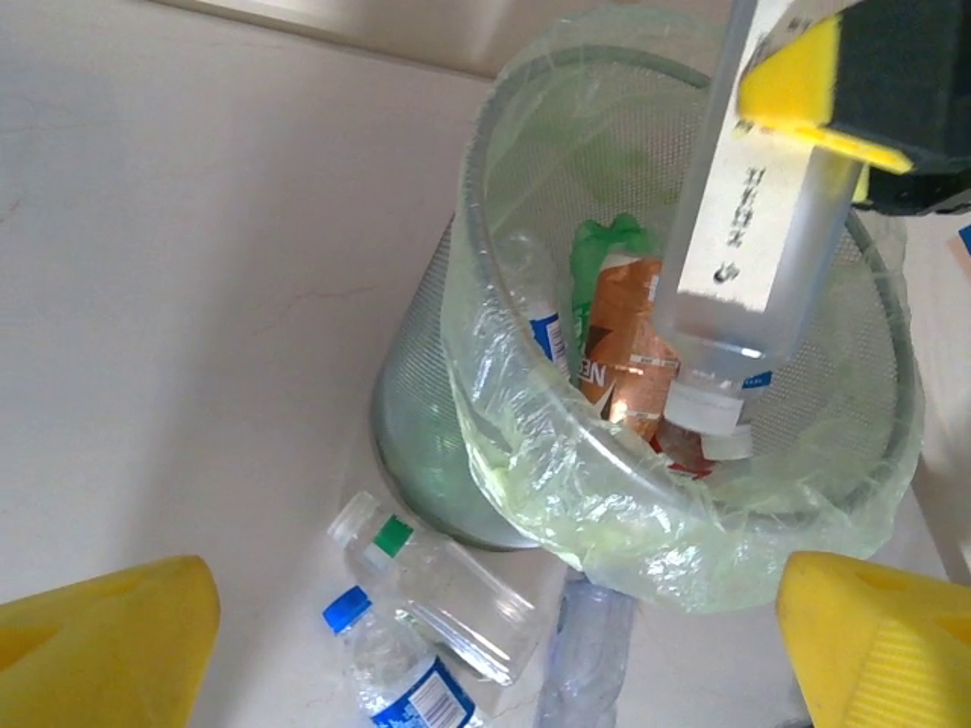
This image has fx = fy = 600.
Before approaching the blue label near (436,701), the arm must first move 3.4 cm to the left and 28.0 cm down.
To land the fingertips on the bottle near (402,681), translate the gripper 5.6 cm to the left, 27.1 cm down and 18.0 cm forward.
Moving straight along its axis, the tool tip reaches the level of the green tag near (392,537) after 25.1 cm.
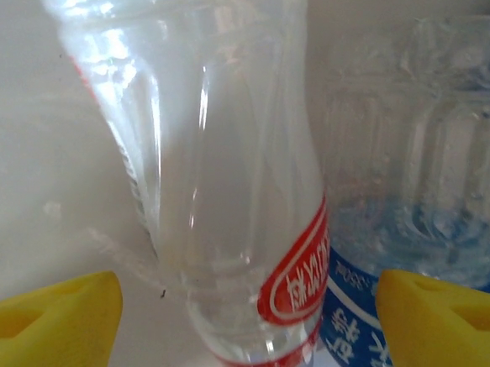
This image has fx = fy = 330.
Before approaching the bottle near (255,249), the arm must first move 0.2 cm to the right and 1.5 cm up.
